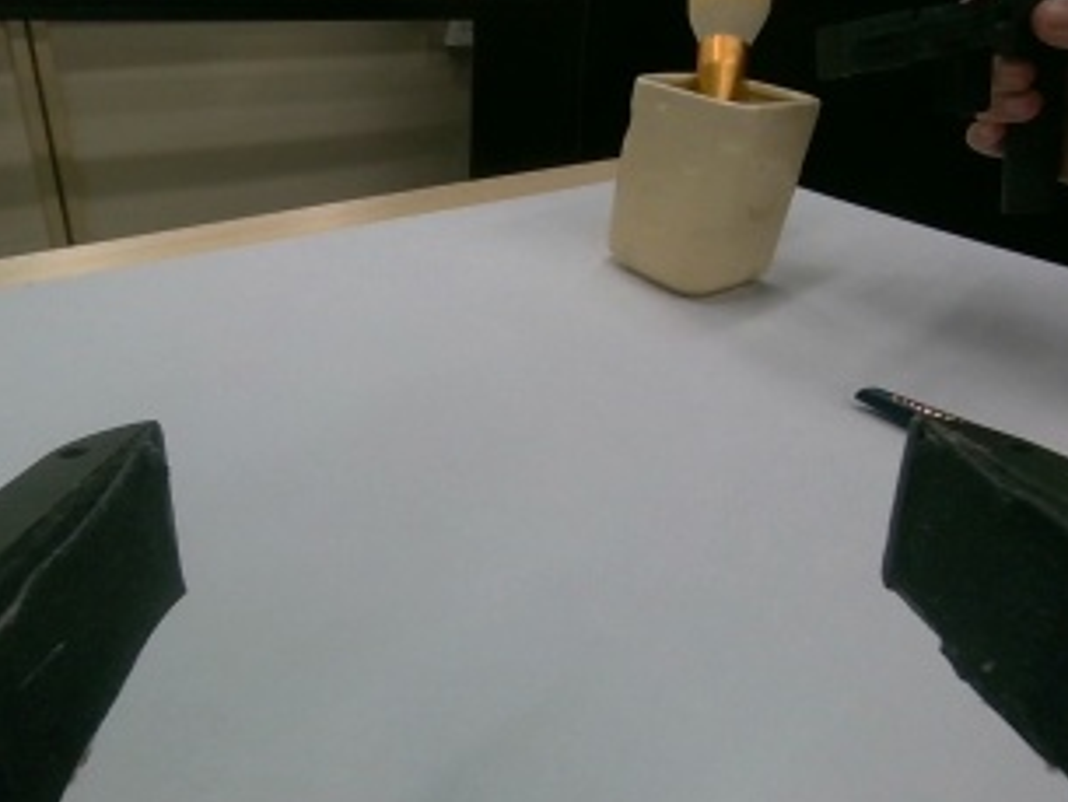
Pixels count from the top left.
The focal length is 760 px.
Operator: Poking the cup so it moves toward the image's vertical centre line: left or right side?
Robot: Right.
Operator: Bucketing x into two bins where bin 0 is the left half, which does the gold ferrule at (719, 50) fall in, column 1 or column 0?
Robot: Column 1.
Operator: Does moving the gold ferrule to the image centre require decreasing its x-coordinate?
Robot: Yes.
